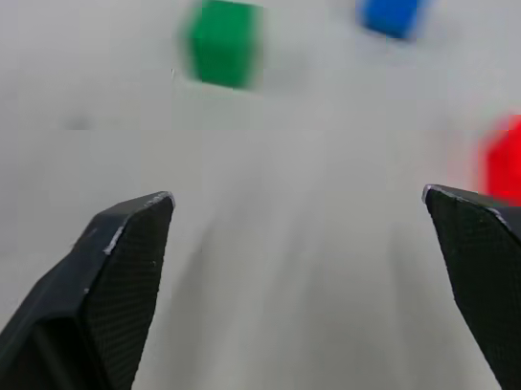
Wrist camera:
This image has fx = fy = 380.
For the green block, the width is 3.3 cm.
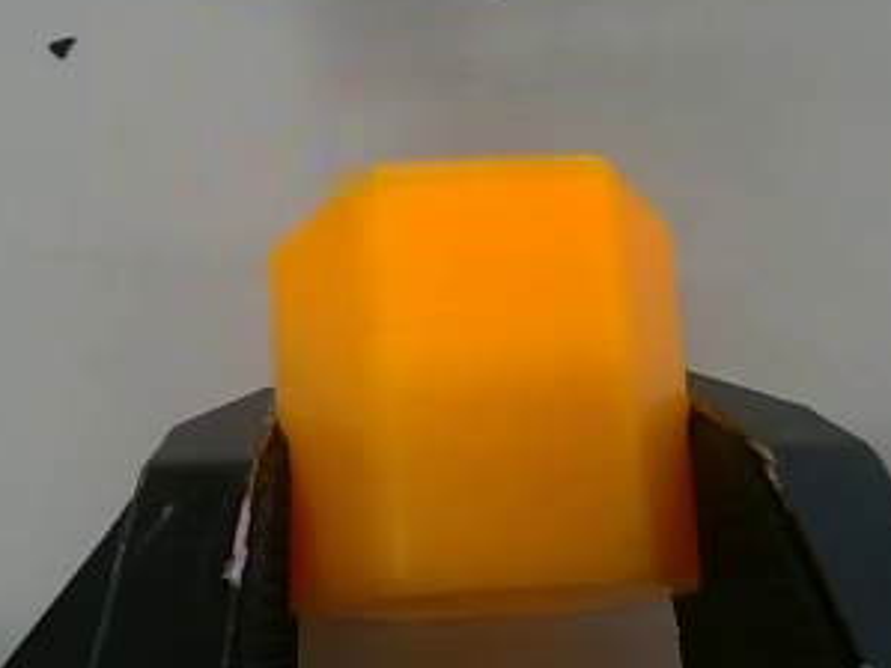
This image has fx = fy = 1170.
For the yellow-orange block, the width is 3.0 cm.
